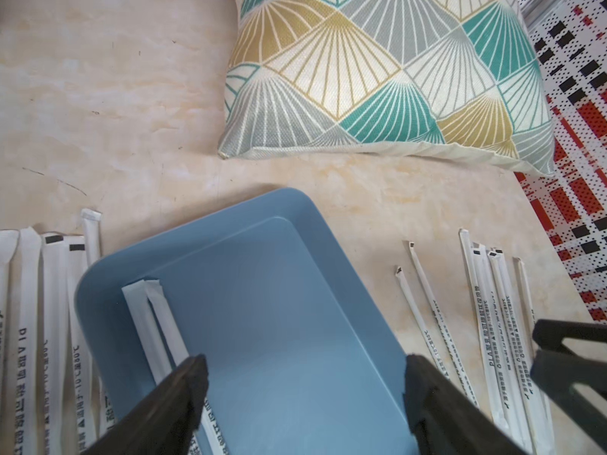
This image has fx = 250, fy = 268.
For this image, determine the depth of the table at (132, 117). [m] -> 0.251m.
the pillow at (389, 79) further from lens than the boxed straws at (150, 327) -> Yes.
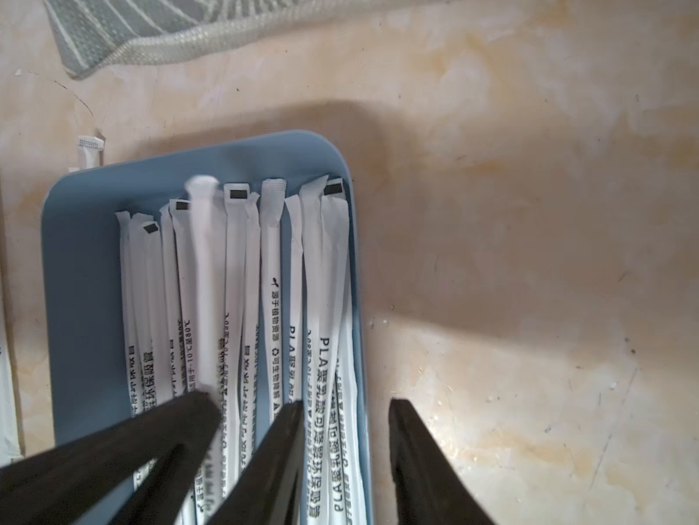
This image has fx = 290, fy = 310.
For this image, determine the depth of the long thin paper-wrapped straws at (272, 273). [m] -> 0.171m.
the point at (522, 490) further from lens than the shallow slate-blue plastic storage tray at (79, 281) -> No.
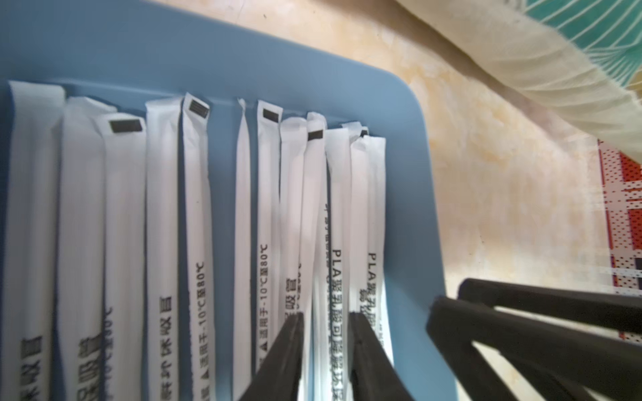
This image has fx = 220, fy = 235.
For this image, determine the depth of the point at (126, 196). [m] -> 0.093m.
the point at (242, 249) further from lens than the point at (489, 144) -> No.
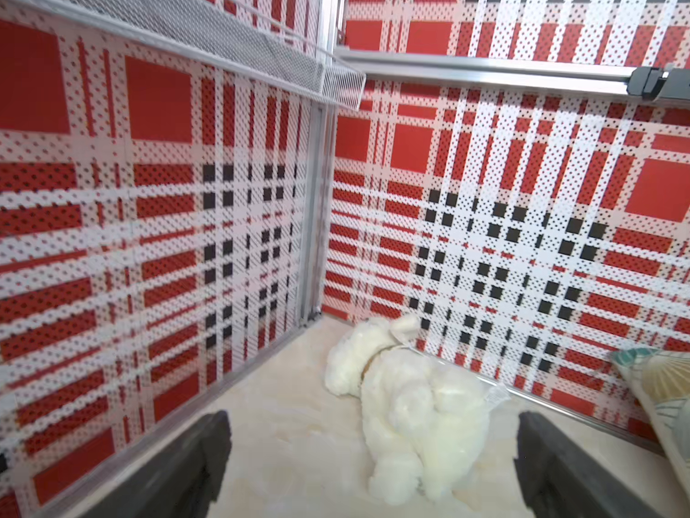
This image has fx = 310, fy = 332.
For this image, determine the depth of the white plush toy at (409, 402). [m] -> 0.300m.
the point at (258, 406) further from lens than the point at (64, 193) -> Yes.
